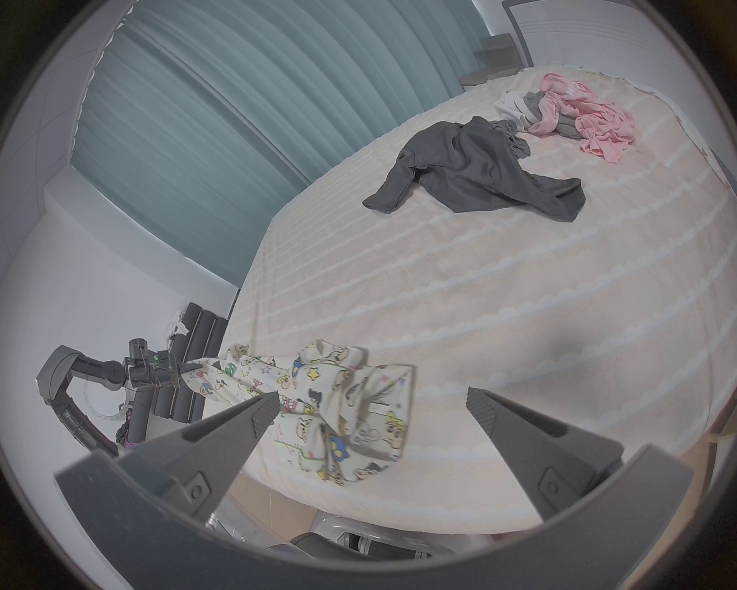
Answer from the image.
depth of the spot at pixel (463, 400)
Approximately 20.8cm.

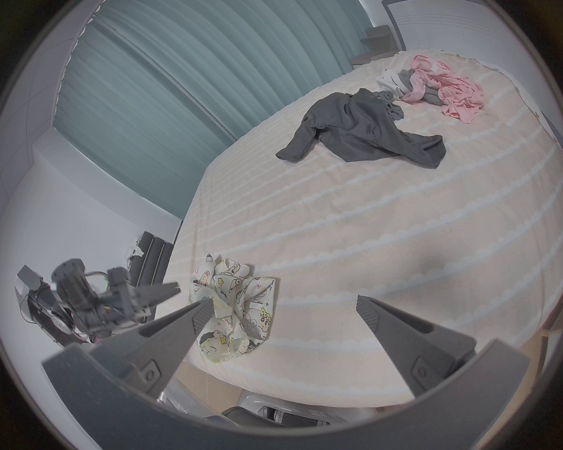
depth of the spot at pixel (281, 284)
Approximately 30.4cm.

